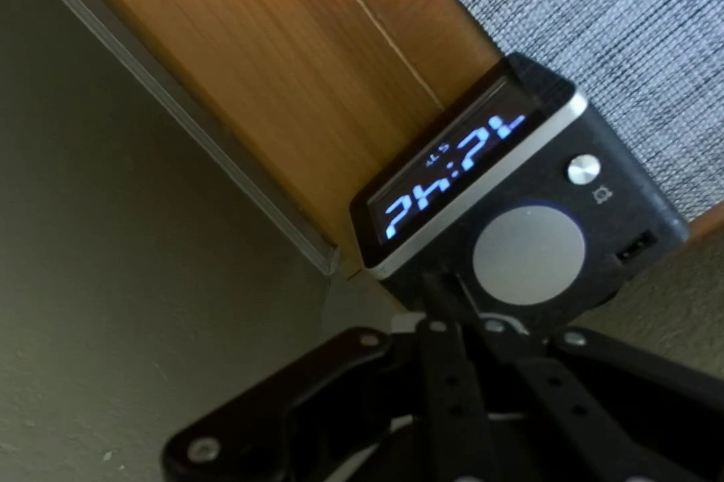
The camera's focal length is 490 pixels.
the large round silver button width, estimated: 3.9 centimeters
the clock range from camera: 17.0 centimeters
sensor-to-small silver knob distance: 16.6 centimeters
